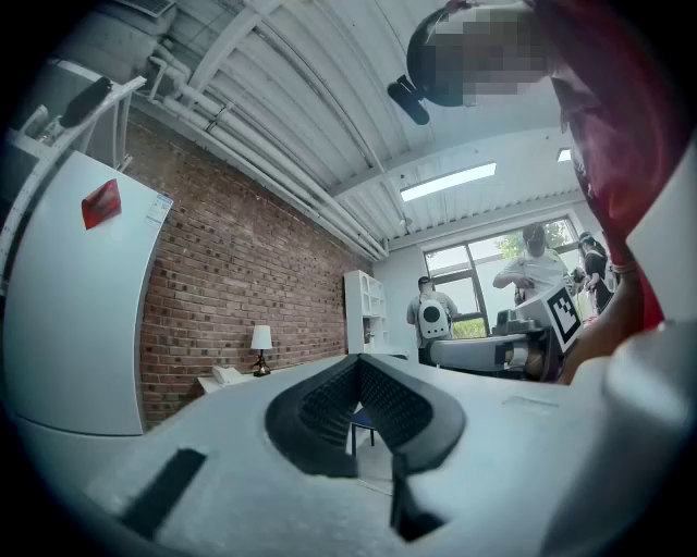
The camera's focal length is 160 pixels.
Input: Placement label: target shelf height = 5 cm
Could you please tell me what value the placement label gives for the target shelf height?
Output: The label gives a target shelf height of 5 cm.
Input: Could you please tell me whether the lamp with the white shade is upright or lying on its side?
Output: It is upright.
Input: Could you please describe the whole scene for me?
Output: This is a wide, fisheye view of an indoor room with a brick wall, a pale refrigerator-like cabinet on the left and a small lamp with a white shade. Several people are in the room, including one in red close to the camera on the right and others near the windows at the back. Dark gripper fingers are visible at the bottom, and pipes run along the white ceiling.
Input: How far does point (x=291, y=176) lie from the point of view of this shot (feet)? Reply in plain English.
Output: Relative to the camera, point (x=291, y=176) sits at a depth of 5.5 ft.
Input: In this picture, how far from the camera is point (x=449, y=136) (feet)? Reply in plain English.
Output: Point (x=449, y=136) sits 4.4 ft from the camera.
Input: Given the brick wall @ (x=240, y=294) and point (x=389, y=250), return the one closer to the camera. Reply in plain English.
Output: Between the brick wall @ (x=240, y=294) and point (x=389, y=250), the one that comes first in depth is the brick wall @ (x=240, y=294).
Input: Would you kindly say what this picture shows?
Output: It shows a gripper's view of a room with a brick wall, furniture and several people, some of them standing near large windows.
